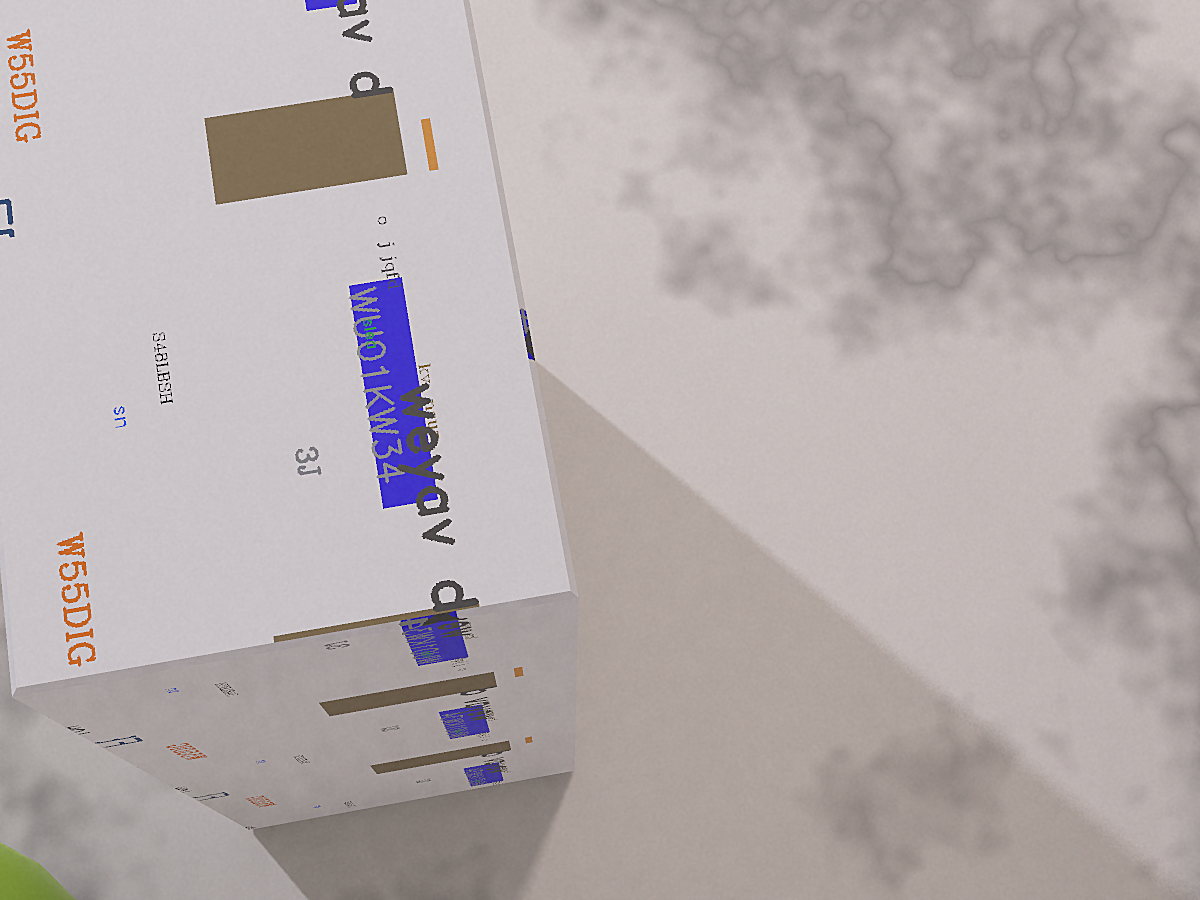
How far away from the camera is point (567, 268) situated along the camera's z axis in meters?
0.40

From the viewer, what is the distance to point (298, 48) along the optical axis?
9.03 inches

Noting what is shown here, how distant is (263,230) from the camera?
0.22m

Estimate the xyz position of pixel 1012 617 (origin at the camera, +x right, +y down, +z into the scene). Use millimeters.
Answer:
(84, 34, 375)

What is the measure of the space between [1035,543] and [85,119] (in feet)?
0.74

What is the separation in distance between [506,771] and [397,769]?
3.4 cm

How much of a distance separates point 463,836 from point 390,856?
0.048ft

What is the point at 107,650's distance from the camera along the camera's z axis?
0.21 metres

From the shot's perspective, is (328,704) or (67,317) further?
(328,704)

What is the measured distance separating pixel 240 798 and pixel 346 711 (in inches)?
2.82

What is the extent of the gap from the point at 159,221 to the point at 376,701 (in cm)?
7.2

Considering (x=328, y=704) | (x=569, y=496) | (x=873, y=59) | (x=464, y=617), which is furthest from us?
(x=873, y=59)

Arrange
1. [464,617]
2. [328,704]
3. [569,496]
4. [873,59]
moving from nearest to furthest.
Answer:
1. [464,617]
2. [328,704]
3. [569,496]
4. [873,59]

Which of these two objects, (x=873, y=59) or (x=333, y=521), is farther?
(x=873, y=59)

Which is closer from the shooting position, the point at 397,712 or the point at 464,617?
the point at 464,617

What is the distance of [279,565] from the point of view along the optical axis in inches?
8.27

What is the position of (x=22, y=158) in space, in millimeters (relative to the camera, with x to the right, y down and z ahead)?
(-71, -36, 224)

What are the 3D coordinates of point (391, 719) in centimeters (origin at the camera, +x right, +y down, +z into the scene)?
(-3.0, 3.9, 26.7)

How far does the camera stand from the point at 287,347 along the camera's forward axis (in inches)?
8.58

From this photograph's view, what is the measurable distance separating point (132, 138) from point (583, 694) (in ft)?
0.58

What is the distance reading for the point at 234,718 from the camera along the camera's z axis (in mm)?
243

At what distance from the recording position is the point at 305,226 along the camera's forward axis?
222mm

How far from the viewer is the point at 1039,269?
397 millimetres
